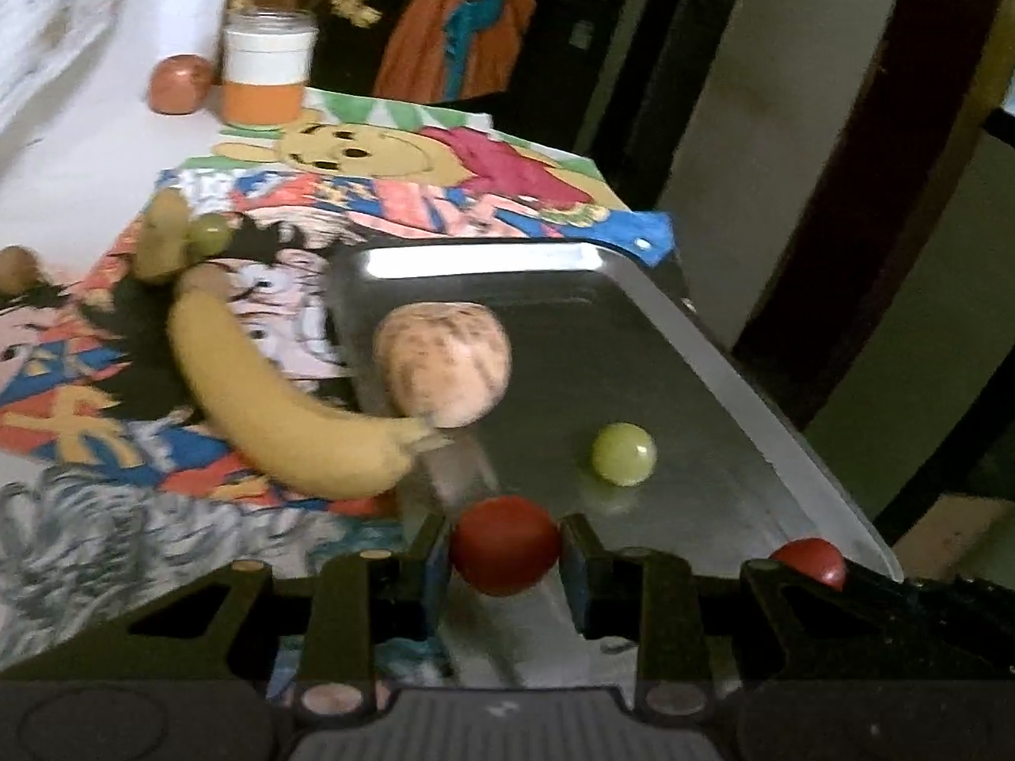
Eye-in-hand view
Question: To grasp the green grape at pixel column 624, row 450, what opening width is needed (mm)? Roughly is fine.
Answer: approx. 27 millimetres

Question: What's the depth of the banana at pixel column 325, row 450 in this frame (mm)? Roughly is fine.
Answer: approx. 184 millimetres

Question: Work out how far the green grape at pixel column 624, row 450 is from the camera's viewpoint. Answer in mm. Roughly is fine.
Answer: approx. 237 millimetres

